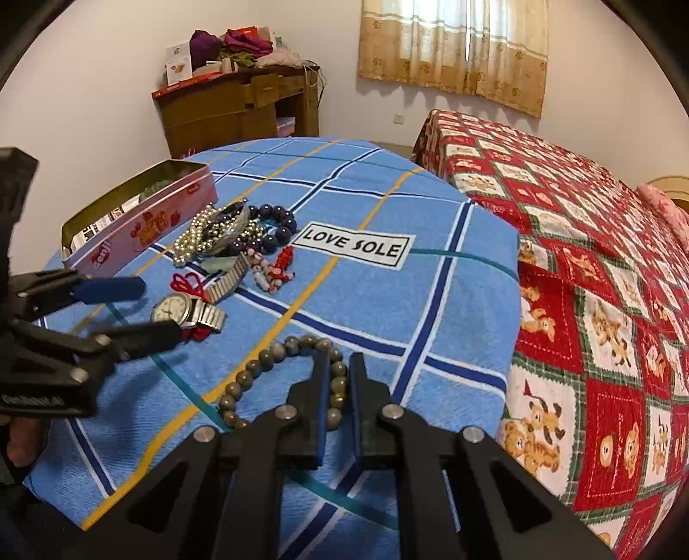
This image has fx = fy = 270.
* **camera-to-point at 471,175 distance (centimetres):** 35.9
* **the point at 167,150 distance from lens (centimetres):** 114.8
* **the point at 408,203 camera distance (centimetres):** 22.5
